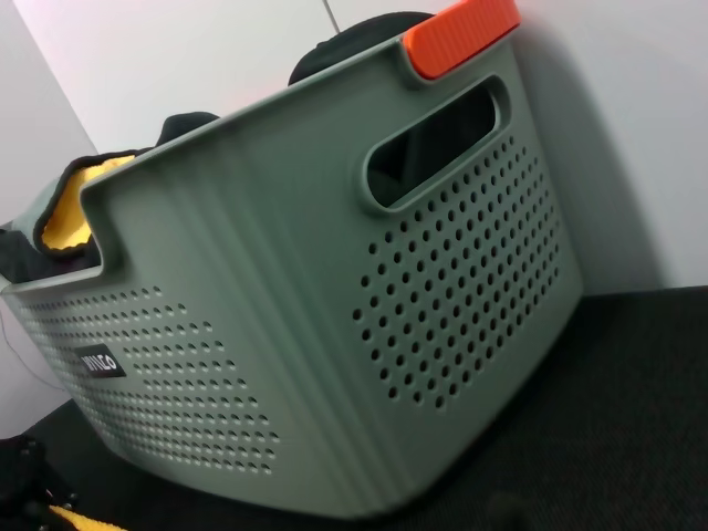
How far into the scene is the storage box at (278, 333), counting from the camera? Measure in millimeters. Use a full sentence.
The distance from the camera to the storage box at (278, 333) is 276 mm.

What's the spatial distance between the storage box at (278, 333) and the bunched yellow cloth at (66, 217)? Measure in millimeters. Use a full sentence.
A straight line from the storage box at (278, 333) to the bunched yellow cloth at (66, 217) would be 197 mm long.

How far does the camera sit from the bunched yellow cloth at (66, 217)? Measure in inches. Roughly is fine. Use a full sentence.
The bunched yellow cloth at (66, 217) has a depth from the camera of 16 in.

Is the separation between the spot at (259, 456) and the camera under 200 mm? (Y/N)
N

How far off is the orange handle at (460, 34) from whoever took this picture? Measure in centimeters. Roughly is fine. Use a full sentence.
Looking through the camera, the orange handle at (460, 34) is about 31 cm away.

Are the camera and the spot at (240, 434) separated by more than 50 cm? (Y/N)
N

